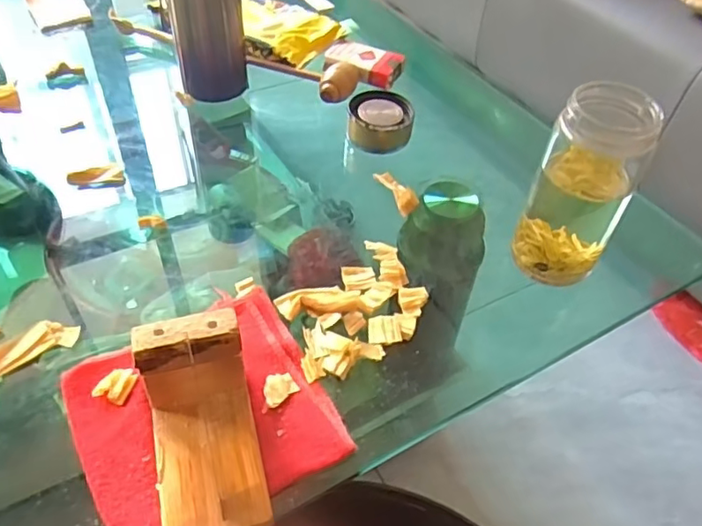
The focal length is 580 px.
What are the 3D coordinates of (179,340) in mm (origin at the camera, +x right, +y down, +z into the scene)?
(-98, 44, 331)

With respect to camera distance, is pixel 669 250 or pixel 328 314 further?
pixel 669 250

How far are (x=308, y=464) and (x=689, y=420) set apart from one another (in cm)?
76.0

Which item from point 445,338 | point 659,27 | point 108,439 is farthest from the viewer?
point 659,27

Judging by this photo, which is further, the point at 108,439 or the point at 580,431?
the point at 580,431

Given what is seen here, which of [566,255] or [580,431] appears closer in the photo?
[566,255]

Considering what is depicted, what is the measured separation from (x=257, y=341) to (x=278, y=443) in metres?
0.076

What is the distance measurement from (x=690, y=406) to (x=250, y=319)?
78.2 cm

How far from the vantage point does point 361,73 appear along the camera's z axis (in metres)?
0.656

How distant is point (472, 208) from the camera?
55.3 cm

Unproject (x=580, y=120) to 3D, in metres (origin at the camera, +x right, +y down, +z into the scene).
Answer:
(0.152, -0.094, 0.382)

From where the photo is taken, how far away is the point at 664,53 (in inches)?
32.01

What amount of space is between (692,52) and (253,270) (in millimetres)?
658

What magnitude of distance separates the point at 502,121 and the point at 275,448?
878mm

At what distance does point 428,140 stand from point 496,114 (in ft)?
0.889

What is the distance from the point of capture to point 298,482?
36.2cm

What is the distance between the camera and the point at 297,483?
36.2 cm

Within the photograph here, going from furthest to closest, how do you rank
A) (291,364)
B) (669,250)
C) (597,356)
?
(597,356) → (669,250) → (291,364)

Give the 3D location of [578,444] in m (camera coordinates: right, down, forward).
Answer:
(0.335, 0.267, 0.852)

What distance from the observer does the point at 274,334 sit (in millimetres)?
424

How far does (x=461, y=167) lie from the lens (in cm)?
132.9

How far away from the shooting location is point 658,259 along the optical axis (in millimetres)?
606

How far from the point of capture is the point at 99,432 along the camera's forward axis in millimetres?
371
